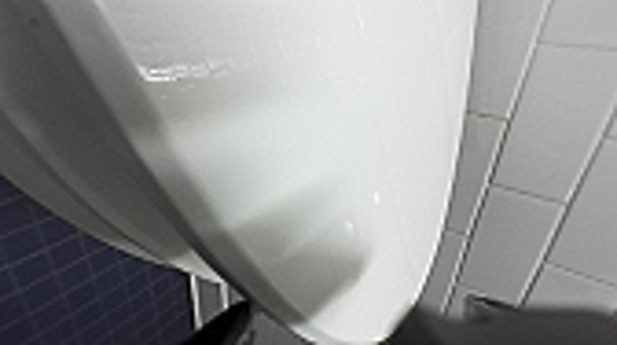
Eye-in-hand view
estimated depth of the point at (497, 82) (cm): 37
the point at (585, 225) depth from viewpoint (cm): 38
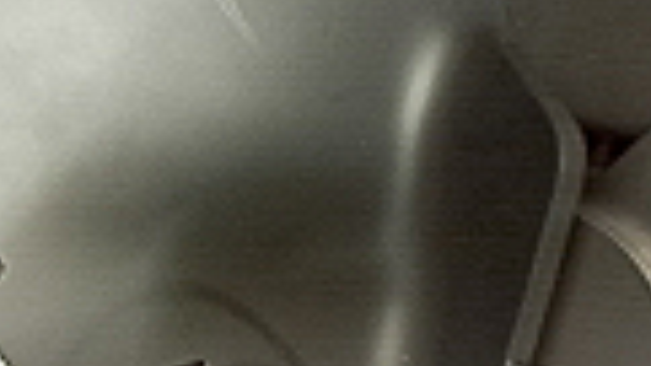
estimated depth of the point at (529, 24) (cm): 25
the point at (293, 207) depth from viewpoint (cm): 18
